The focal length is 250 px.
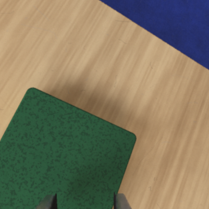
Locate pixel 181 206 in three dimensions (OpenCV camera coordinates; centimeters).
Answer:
(6.0, 7.9, 18.9)

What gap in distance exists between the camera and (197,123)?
20.8 centimetres

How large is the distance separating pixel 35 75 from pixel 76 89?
31 millimetres

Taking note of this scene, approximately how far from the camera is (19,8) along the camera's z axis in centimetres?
18.6

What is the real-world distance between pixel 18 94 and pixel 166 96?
4.60 inches

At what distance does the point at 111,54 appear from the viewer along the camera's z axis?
7.85 inches

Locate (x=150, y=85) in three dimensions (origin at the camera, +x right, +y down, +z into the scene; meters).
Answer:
(0.038, -0.016, 0.203)

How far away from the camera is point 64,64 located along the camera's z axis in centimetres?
18.7

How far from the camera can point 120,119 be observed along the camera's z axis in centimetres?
19.0

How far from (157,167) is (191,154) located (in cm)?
3.3

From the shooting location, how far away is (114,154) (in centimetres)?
15.2

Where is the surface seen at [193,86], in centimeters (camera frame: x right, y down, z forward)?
(7.9, -1.6, 21.5)

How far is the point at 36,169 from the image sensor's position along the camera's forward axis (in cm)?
13.9

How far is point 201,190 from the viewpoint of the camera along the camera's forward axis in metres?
0.20

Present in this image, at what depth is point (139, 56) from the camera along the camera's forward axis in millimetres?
206
